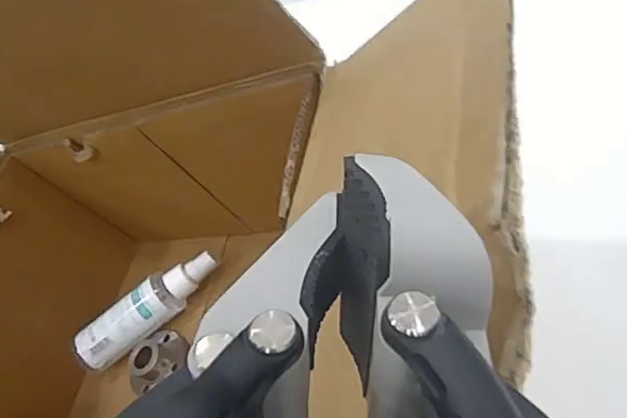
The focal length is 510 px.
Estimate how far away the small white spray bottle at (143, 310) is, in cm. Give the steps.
Real span ≈ 13.9 cm
Edges: (80, 360), (212, 257)
Span in pixels = sqrt((212 - 80)^2 + (360 - 257)^2) = 167 px
Depth = focal length * real span / span in pixels = 510 * 13.9 / 167 = 42.4 cm
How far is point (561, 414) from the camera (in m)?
0.28
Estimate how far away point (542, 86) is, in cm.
40.5
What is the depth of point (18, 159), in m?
0.41
